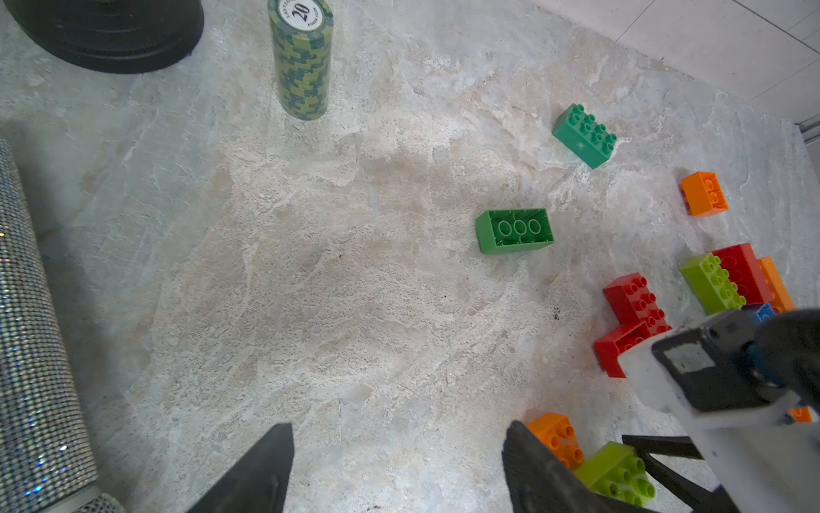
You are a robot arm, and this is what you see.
**Question:** In the gripper's frame, what is the left/right and up/down move toward the green patterned can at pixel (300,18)? In centimetres, please. Reply in plain English.
**Answer:** 6.1 centimetres left and 13.7 centimetres up should do it.

**Question:** How far must I translate sideways so my jaws align with the green brick at pixel (511,230)? In centimetres, please. Reply in plain English.
**Answer:** For the green brick at pixel (511,230): 9.4 centimetres right.

**Question:** what's the forward distance to the green patterned can from the fingertips along the gripper's axis
In centimetres, please. Reply in plain English.
**Answer:** Roughly 16.1 centimetres.

**Question:** In a straight line, how far is the orange brick at pixel (553,430) from the fingertips? In centimetres, please. Reply in plain English.
**Answer:** Approximately 17.8 centimetres.

**Question:** left/right distance from the fingertips to the red lego at pixel (630,298)
In centimetres, please. Reply in plain English.
**Answer:** Just about 21.4 centimetres right.

**Question:** What's the remaining forward stroke to the red lego at pixel (630,298)? In centimetres, please. Reply in plain English.
**Answer:** I'd say 16.2 centimetres.

